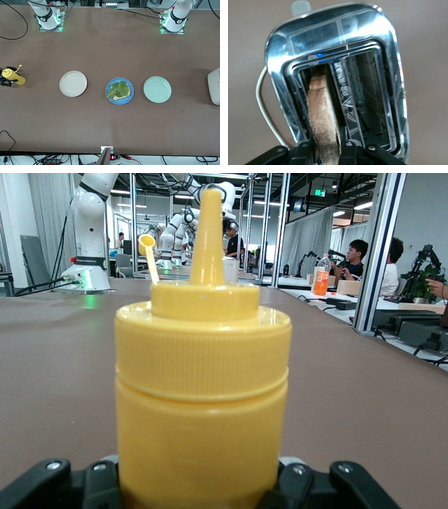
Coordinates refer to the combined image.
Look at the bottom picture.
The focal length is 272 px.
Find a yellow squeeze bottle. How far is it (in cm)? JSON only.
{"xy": [203, 376], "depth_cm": 7.4}
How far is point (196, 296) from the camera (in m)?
0.077
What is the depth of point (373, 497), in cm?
8.6
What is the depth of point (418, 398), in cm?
40.3
